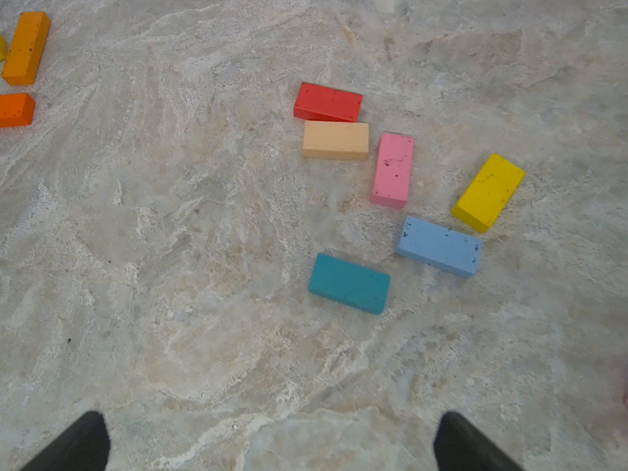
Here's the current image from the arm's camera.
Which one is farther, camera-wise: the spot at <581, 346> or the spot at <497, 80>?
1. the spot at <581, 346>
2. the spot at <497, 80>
2
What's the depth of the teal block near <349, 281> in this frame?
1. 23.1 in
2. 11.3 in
2
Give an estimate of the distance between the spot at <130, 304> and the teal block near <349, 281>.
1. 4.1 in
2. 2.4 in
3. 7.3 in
3
